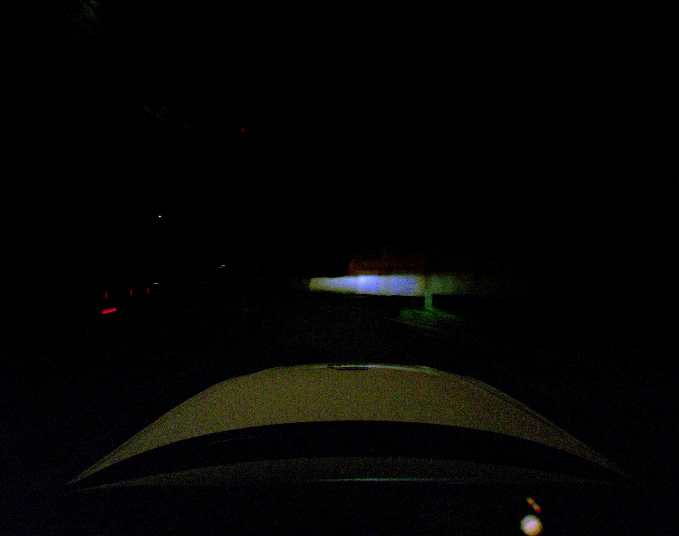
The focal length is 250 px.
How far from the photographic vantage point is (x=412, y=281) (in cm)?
1815

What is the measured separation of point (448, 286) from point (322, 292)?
1189cm

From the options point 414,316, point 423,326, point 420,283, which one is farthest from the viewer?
point 420,283

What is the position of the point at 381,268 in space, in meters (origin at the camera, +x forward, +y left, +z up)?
(19.55, -2.82, -0.15)

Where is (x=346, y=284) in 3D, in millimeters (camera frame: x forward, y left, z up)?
(21995, -203, -1582)

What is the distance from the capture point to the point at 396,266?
18592 millimetres

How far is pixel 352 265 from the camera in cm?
2170

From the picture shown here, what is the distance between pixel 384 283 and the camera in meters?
19.2

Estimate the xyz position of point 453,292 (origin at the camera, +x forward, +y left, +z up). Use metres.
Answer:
(15.61, -6.69, -1.59)

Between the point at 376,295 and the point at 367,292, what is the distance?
0.89 metres

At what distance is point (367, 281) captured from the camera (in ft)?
68.6

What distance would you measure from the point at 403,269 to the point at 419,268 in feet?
5.10

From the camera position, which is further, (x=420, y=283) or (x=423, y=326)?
(x=420, y=283)

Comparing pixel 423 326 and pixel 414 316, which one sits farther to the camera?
pixel 414 316

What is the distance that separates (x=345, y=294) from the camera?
21939mm

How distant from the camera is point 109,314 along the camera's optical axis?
412cm

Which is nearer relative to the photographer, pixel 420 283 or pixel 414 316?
pixel 414 316

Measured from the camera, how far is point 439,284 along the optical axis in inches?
646

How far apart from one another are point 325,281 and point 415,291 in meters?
9.04

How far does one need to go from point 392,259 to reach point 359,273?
11.8ft

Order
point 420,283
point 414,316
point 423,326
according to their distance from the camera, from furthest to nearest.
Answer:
point 420,283 > point 414,316 > point 423,326

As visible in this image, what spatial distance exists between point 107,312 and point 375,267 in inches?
671

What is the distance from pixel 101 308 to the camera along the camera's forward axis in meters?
4.04
